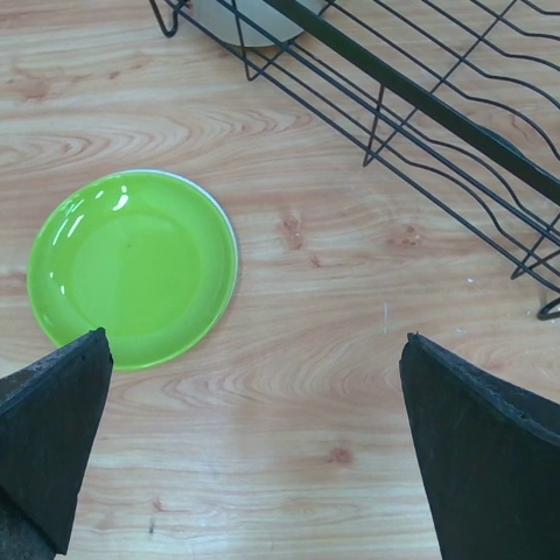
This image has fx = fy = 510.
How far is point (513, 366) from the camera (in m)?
0.36
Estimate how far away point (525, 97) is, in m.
0.41
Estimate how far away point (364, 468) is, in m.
0.35
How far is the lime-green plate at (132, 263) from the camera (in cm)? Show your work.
Actual span ≈ 15.2 cm
Edge pixels: (41, 230), (226, 303)
Span in the image = √((226 − 41)² + (303 − 230)²) = 199 px
Distance from the camera = focal length × actual span / span in the image = 510 × 15.2 / 199 = 39.0 cm
